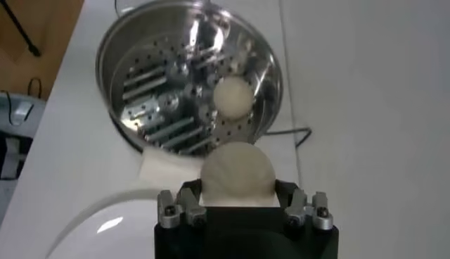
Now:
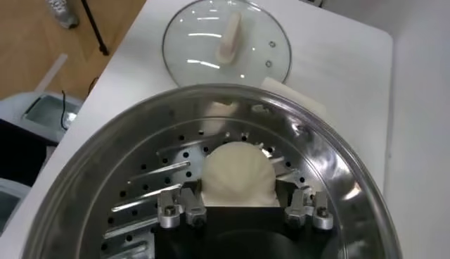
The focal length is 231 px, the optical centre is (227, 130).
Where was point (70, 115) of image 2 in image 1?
[17, 109]
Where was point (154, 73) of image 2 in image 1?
hidden
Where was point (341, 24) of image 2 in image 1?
out of view
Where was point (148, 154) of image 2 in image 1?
[137, 55]
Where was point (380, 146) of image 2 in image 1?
[282, 61]
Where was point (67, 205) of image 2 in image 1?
[103, 66]
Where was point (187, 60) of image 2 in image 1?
hidden
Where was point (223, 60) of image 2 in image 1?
hidden
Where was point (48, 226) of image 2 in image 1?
[99, 71]
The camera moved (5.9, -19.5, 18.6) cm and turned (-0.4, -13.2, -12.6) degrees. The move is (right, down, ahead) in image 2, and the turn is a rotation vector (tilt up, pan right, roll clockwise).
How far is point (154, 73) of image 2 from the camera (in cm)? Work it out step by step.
In image 1: hidden, so can't triangulate
Estimated depth ≈ 47.3 cm
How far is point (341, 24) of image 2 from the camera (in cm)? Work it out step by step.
In image 1: out of view, so can't triangulate
Estimated depth ≈ 57.1 cm
